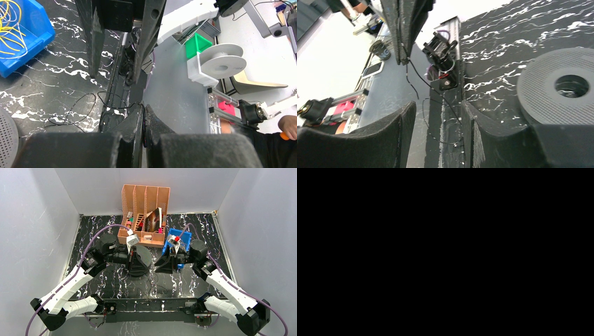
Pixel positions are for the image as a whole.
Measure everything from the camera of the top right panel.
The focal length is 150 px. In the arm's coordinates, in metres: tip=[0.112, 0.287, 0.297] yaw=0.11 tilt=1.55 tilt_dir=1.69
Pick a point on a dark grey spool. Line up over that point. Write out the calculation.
Dark grey spool: pixel (542, 80)
Going straight down, the gripper lands at: (497, 161)
Offset right in the image ≈ 0.143 m
Offset up in the image ≈ 0.133 m
Image right, in the arm's axes = (cos(yaw), sin(yaw)) = (cos(0.11), sin(0.11)) = (0.994, 0.110)
Image up, in the arm's axes = (-sin(yaw), cos(yaw)) = (-0.110, 0.994)
Move = offset right × image right + offset up × image up = 0.143 × (0.994, 0.110) + 0.133 × (-0.110, 0.994) = (0.128, 0.148) m
New position = tip + move = (0.112, 0.287) + (0.128, 0.148) = (0.240, 0.435) m
Length of the move = √(0.128² + 0.148²) = 0.196 m
Lined up to begin with (within 0.02 m)? 0.196 ≥ 0.02, so no
